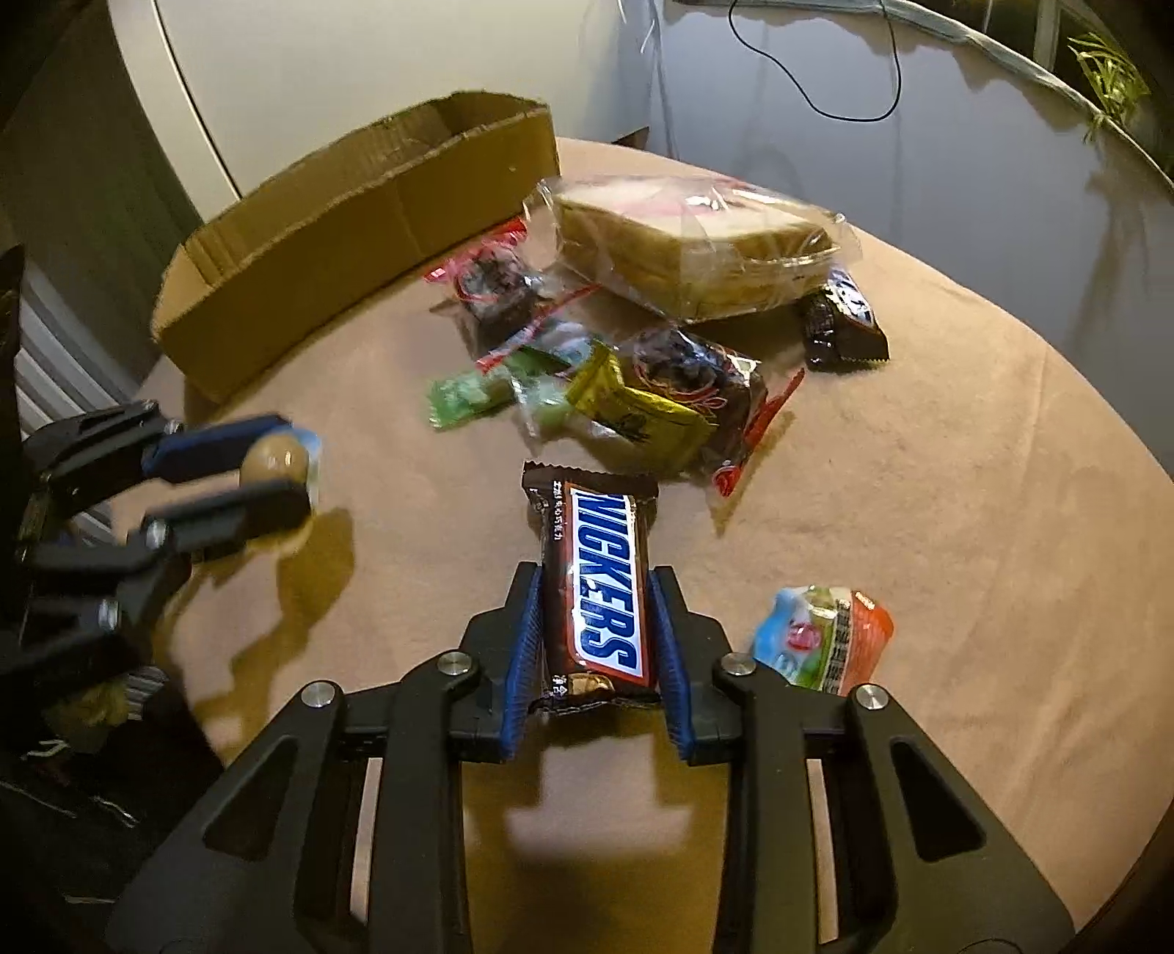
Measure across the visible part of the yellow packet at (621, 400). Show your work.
Real span: about 4.7 cm
Opposite edges: (579, 370), (696, 454)
Apparent span = sqrt((696 - 579)^2 + (454 - 370)^2) = 144 px
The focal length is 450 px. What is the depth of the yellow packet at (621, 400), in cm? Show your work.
Depth = focal length * real span / apparent span = 450 * 4.7 / 144 = 14.7 cm
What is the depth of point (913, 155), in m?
0.382
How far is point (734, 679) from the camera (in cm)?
7.1
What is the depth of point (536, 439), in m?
0.163
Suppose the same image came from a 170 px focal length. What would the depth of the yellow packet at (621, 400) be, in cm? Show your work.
Depth = focal length * real span / apparent span = 170 * 4.7 / 144 = 5.5 cm
